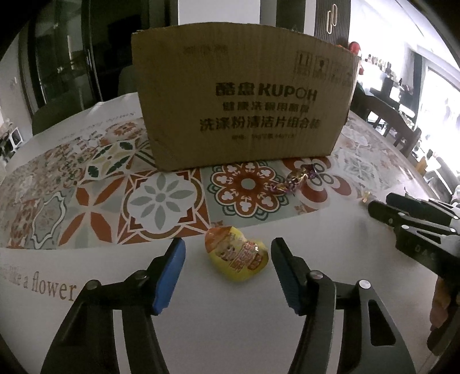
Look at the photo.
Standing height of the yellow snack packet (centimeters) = 2.0
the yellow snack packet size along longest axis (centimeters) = 4.6
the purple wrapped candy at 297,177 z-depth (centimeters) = 16.6
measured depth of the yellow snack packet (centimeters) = 11.2
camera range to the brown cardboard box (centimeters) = 13.1
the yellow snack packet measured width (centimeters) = 3.0
